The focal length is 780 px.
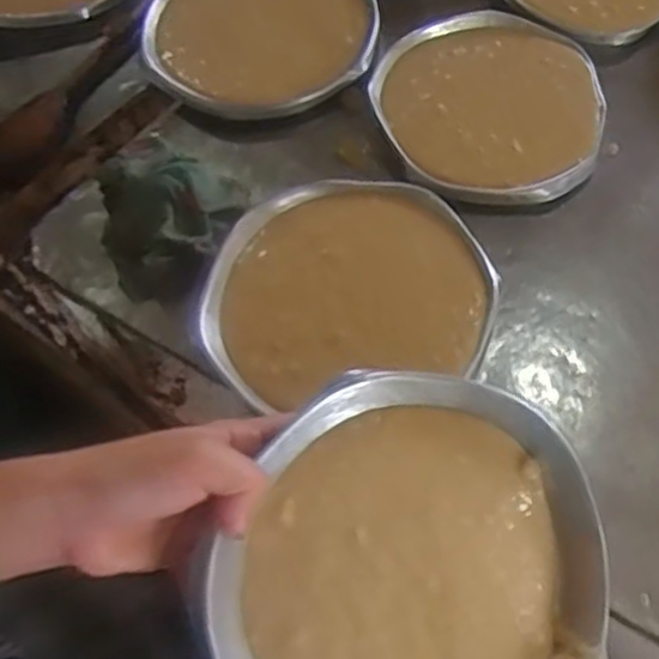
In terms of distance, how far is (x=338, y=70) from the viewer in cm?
65.1

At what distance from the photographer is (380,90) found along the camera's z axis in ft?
2.107

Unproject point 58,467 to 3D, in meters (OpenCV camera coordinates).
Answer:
(-0.118, 0.060, 0.414)

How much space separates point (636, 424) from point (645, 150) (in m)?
0.238

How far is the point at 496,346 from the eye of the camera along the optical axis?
553 mm

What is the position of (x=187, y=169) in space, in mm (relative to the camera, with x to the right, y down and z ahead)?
(-100, -123, 612)

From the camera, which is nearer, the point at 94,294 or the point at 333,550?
the point at 333,550

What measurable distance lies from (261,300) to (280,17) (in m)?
0.276

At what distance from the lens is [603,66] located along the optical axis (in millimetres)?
668

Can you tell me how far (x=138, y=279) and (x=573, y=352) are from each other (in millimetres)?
315

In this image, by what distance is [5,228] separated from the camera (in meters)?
0.675

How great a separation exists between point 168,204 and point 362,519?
0.284 meters

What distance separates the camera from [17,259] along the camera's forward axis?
0.649m

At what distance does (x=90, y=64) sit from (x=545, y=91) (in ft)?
1.322

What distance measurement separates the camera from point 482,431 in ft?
1.485

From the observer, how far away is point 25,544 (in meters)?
0.412

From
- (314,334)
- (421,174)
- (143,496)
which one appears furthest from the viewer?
(421,174)

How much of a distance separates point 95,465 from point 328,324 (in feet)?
0.605

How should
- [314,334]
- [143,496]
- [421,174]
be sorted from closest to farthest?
[143,496] < [314,334] < [421,174]

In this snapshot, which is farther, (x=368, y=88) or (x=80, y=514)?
(x=368, y=88)

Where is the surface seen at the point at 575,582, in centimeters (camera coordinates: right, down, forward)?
(13.9, 14.0, 43.5)

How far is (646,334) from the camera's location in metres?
0.534

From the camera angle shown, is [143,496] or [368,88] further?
[368,88]
